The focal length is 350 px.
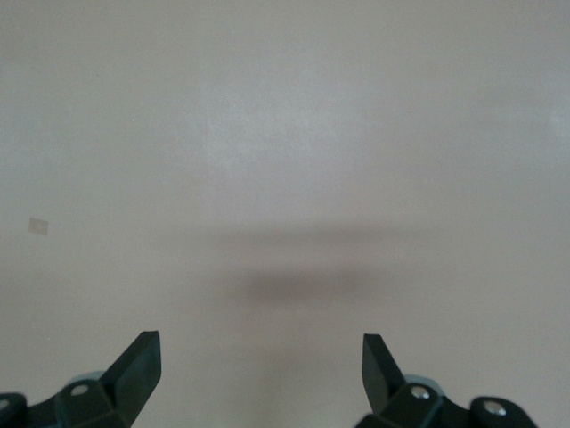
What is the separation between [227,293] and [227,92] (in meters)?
0.323

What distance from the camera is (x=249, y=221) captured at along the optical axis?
0.558 meters

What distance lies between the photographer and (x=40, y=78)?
1.733 feet

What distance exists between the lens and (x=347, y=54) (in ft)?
1.731

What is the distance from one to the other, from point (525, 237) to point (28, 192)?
81.4 cm

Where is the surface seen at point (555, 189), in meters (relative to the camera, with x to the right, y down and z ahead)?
(0.436, -0.042, 0.555)

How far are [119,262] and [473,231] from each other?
0.584 m

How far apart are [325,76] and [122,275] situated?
0.459 meters

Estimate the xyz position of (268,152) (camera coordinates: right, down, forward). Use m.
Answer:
(-0.030, -0.100, 0.545)

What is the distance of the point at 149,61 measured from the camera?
0.526 m

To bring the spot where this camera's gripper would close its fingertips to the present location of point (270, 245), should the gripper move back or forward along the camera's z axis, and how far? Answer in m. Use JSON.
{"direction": "forward", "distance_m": 0.399}

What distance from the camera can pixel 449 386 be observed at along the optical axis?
59.6 centimetres

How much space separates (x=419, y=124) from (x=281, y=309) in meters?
0.373

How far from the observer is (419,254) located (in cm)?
56.7

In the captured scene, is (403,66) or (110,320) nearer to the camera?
(403,66)

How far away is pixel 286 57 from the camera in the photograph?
1.730ft

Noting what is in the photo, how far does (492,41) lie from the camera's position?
52.6 cm

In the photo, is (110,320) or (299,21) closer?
(299,21)

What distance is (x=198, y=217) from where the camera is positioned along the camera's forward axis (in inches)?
21.90

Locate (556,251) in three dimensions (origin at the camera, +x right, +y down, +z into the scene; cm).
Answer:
(44.7, 5.9, 56.8)

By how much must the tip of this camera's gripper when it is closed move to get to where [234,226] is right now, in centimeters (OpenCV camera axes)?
(-7.4, -4.1, 39.5)

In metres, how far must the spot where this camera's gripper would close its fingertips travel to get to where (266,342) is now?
0.449

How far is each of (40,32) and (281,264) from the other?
51.5cm

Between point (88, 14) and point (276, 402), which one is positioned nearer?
point (88, 14)

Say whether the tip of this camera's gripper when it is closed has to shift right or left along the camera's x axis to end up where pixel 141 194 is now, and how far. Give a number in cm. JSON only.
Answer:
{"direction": "left", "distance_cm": 22.4}
